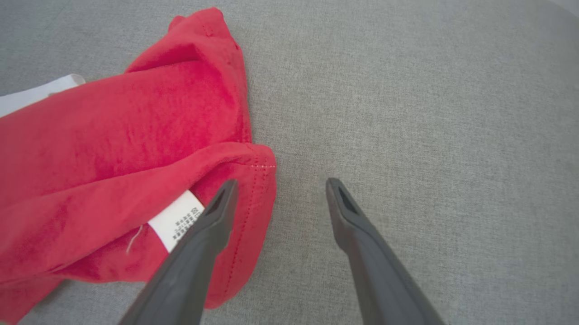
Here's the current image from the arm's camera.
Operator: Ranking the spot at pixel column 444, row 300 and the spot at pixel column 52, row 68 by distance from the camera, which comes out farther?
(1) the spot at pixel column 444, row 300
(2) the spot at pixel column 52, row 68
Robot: (2)
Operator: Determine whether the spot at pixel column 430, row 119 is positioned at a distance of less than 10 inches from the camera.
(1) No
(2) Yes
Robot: (2)
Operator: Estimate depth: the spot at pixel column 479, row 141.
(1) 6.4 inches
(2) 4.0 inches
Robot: (1)
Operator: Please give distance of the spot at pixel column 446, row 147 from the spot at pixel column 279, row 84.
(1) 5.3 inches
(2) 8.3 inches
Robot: (1)
